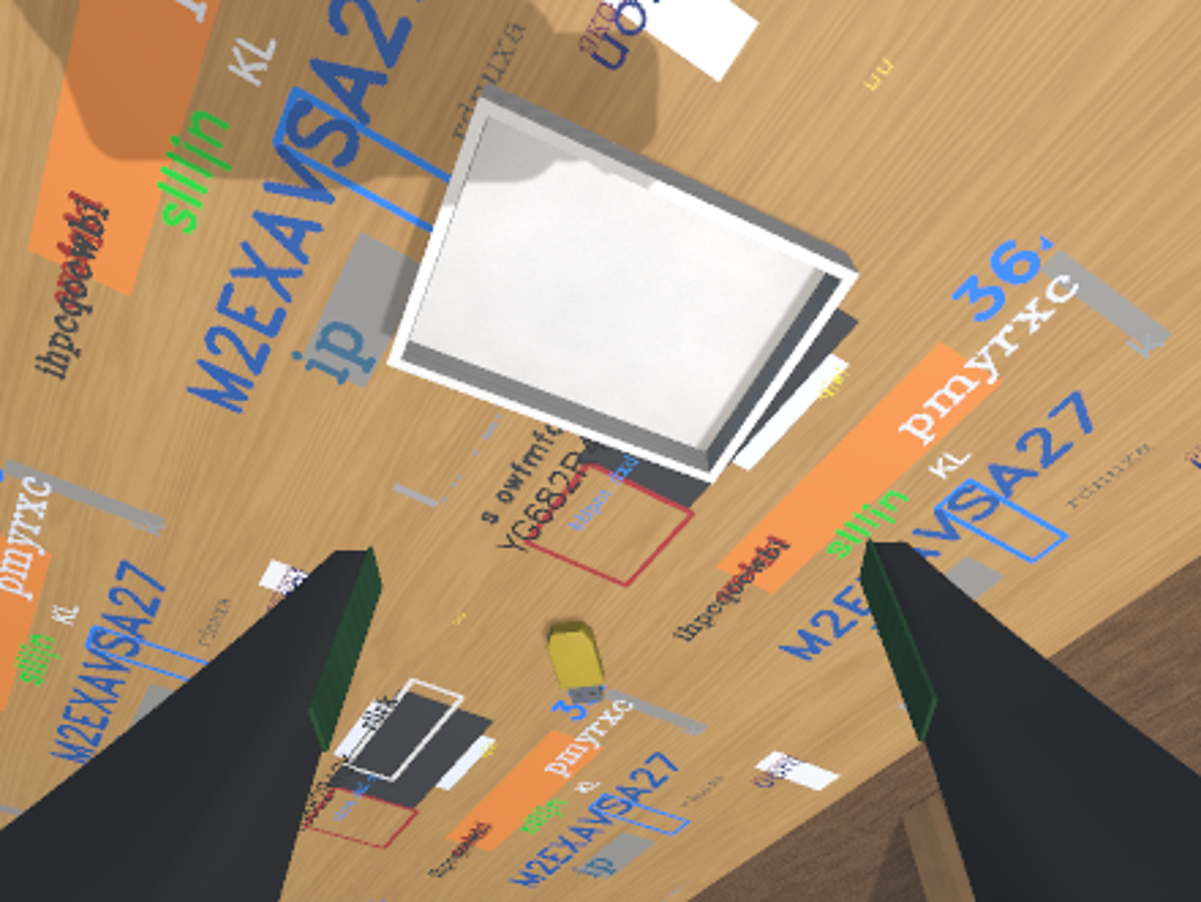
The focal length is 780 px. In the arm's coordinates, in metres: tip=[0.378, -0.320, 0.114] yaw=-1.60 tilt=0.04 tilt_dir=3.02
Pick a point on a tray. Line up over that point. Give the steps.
Tray: pixel (611, 292)
Going straight down, the gripper lands at: (617, 240)
Offset right in the picture ≈ -0.002 m
Offset up in the picture ≈ -0.015 m
Picture right, in the arm's axes = (cos(yaw), sin(yaw)) = (cos(-1.60), sin(-1.60)) = (-0.029, -1.000)
Picture up, in the arm's axes = (-sin(yaw), cos(yaw)) = (1.000, -0.029)
Move = offset right × picture right + offset up × picture up = -0.002 × (-0.029, -1.000) + (-0.015) × (1.000, -0.029) = (-0.015, 0.002) m
New position = tip + move = (0.378, -0.320) + (-0.015, 0.002) = (0.363, -0.318) m
Distance to move = √((-0.015)² + 0.002²) = 0.015 m
Lined up before the move (within 0.02 m)? 0.015 < 0.02, so yes
